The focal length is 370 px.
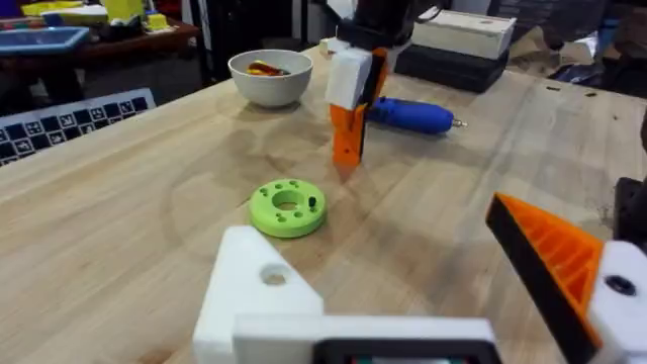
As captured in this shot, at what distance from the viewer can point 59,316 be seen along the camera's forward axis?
0.321m

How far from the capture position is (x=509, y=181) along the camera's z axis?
509mm

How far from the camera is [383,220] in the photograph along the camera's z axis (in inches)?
17.08

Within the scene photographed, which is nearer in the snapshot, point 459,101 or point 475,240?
point 475,240

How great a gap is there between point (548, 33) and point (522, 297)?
1.235 m

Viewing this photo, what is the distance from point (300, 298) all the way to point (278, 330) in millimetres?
21

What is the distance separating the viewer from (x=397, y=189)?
48.5 cm

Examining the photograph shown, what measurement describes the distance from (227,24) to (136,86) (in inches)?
42.32

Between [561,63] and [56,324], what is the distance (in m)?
1.419

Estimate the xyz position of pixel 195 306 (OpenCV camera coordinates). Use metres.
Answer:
(-0.113, 0.110, 0.333)

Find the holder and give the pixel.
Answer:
(267, 215)

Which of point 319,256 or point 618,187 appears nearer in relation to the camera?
point 319,256

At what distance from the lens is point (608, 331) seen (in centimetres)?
14.0

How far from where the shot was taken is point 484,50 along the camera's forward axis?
77.0 centimetres

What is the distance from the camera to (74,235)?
40.1cm

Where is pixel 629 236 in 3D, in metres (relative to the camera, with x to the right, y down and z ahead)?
(0.343, 0.056, 0.408)

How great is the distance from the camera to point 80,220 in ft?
1.375

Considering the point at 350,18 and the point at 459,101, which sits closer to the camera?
the point at 350,18
